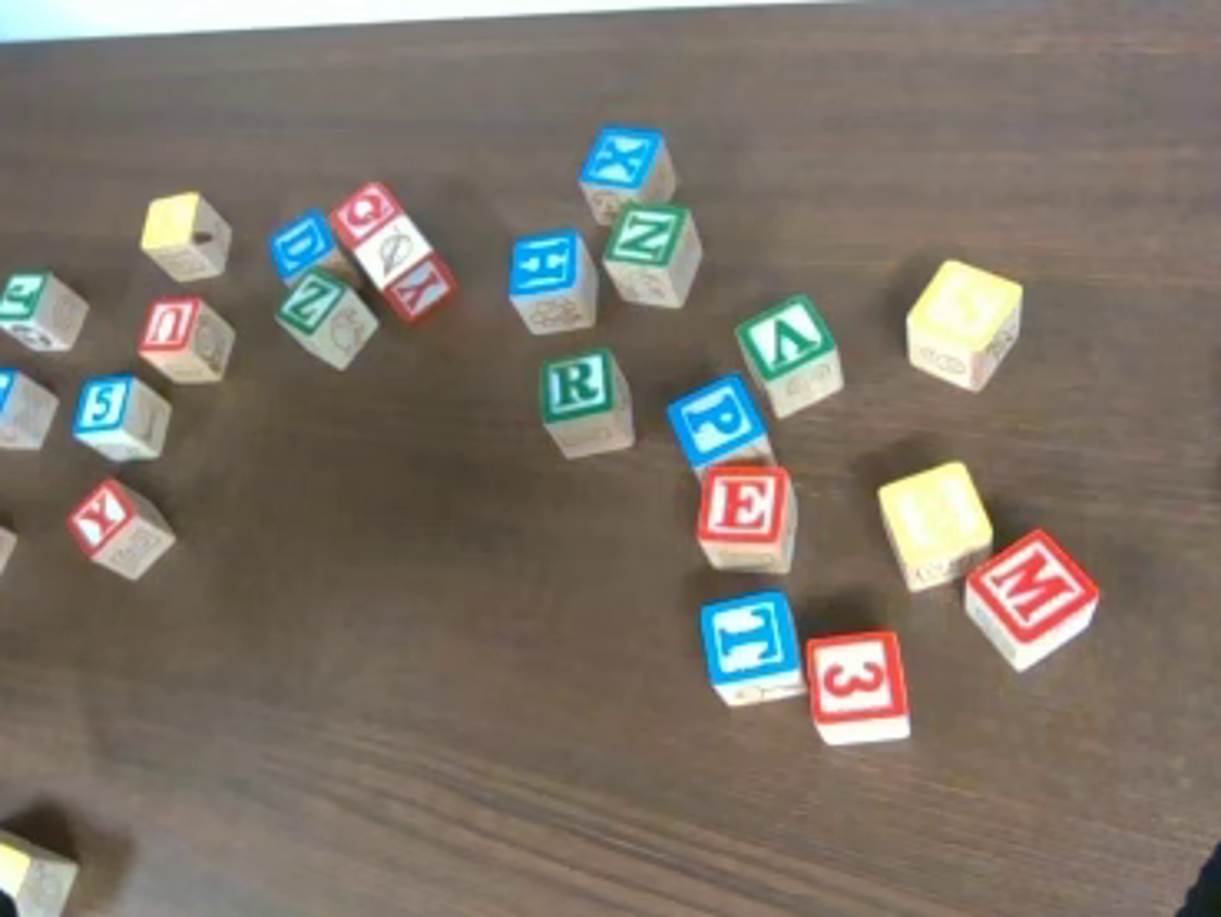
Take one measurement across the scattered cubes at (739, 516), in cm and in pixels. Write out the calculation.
Physical size: about 3.5 cm
Edges: (700, 514), (796, 521)
Size in the image = sqrt((796 - 700)^2 + (521 - 514)^2) = 96 px
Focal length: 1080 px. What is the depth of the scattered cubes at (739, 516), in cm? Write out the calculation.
Depth = focal length * physical size / size in the image = 1080 * 3.5 / 96 = 39.4 cm
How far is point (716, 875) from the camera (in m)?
0.378
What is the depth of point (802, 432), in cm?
43.0
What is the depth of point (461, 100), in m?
0.562
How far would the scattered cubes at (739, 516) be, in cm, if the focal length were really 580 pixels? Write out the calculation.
Depth = focal length * physical size / size in the image = 580 * 3.5 / 96 = 21.1 cm
